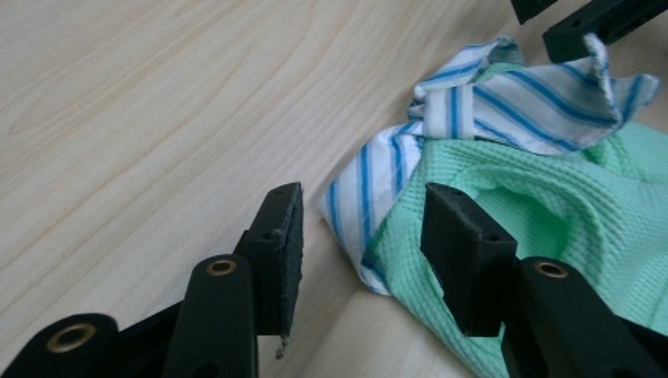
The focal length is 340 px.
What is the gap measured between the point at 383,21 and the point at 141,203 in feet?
0.548

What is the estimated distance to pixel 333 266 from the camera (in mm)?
139

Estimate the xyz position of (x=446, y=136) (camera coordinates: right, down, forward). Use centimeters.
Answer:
(4.7, -2.2, 14.2)

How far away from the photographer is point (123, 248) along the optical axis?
0.133 m

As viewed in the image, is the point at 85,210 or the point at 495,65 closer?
the point at 85,210

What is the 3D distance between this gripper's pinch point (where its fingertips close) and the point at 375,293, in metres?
0.041

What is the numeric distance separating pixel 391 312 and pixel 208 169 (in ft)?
0.323

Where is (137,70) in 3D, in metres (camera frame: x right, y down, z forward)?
(-0.099, -0.060, 0.171)

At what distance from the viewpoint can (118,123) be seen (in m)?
0.157

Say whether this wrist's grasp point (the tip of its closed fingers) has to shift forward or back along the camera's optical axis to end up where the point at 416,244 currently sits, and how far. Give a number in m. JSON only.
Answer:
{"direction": "forward", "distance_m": 0.021}

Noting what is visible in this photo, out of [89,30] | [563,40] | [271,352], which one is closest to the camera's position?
[271,352]

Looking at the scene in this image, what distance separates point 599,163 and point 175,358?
16.6 centimetres

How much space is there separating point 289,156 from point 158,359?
0.108m

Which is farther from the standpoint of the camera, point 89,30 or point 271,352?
point 89,30

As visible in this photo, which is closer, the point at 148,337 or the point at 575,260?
the point at 148,337

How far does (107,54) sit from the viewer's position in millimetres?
174

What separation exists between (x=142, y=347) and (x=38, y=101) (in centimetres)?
15.7

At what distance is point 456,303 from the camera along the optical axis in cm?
8.0

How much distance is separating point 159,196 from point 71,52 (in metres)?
0.098

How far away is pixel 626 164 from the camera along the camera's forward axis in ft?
0.466

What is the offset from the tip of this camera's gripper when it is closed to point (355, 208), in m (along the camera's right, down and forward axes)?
(-0.001, 0.000, 0.019)

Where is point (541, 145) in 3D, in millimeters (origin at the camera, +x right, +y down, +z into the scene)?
(81, -17, 132)

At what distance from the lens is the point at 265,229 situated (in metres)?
0.076

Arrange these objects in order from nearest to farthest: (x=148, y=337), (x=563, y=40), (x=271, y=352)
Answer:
(x=148, y=337), (x=271, y=352), (x=563, y=40)

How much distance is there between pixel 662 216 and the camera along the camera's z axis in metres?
0.125

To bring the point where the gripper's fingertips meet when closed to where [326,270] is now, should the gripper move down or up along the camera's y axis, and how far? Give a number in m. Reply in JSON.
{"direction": "down", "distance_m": 0.025}

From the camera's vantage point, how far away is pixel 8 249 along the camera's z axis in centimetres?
12.9
